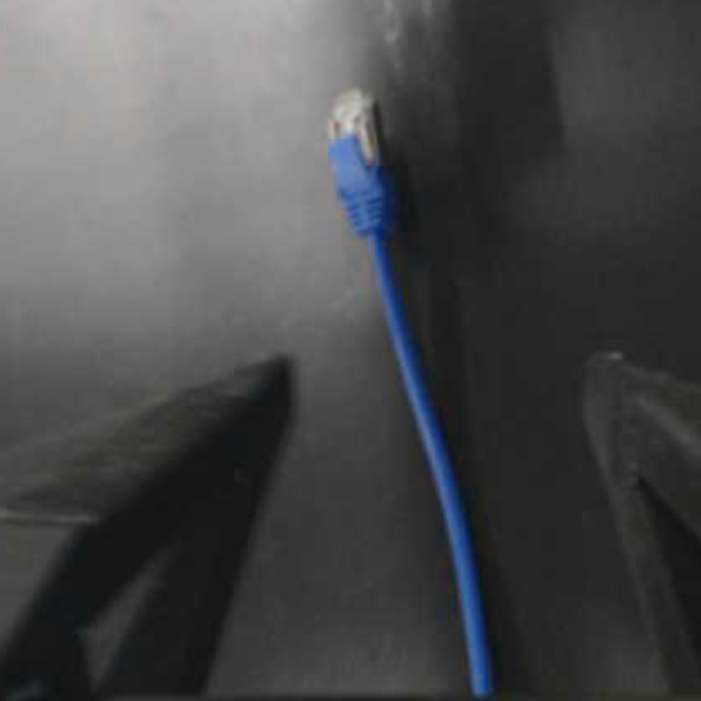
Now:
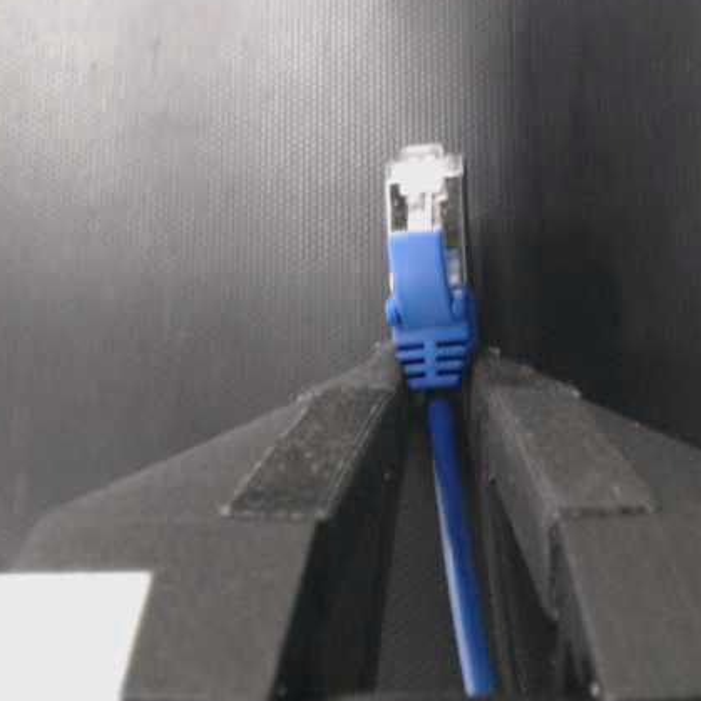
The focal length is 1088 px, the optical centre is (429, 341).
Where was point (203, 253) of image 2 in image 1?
[230, 207]
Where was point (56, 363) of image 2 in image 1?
[148, 290]
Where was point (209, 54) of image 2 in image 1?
[220, 89]
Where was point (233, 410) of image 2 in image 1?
[260, 297]
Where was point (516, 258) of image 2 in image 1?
[419, 174]
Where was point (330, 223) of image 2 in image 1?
[305, 175]
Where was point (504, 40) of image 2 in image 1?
[396, 48]
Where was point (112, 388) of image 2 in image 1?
[185, 298]
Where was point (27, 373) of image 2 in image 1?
[132, 299]
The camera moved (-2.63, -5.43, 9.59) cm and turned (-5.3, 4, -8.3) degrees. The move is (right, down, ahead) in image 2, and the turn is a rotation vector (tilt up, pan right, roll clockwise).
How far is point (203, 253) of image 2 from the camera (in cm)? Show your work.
Match in image 1: (230, 207)
Lens distortion: small
With the camera's turn undone = (230, 207) rotated by (5.3, -4, 8.3) degrees = (176, 67)
Disparity in y = 67 - 253 = -186 px
Pixels from centre = 67 - 341 = -274 px
Depth = (focal length * move down - pixels from centre * move ahead) / disparity = (1088 * (-5.43) - (-274) * 9.59) / (-186) = (-5907.84 - (-2627.66)) / (-186) = -3280.18 / (-186) = 17.6 cm
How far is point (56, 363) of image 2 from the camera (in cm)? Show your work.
Match in image 1: (148, 290)
Lens distortion: small
With the camera's turn undone = (148, 290) rotated by (5.3, -4, 8.3) degrees = (80, 139)
Disparity in y = 139 - 363 = -224 px
Pixels from centre = 139 - 341 = -202 px
Depth = (focal length * move down - pixels from centre * move ahead) / disparity = (1088 * (-5.43) - (-202) * 9.59) / (-224) = (-5907.84 - (-1937.18)) / (-224) = -3970.66 / (-224) = 17.7 cm
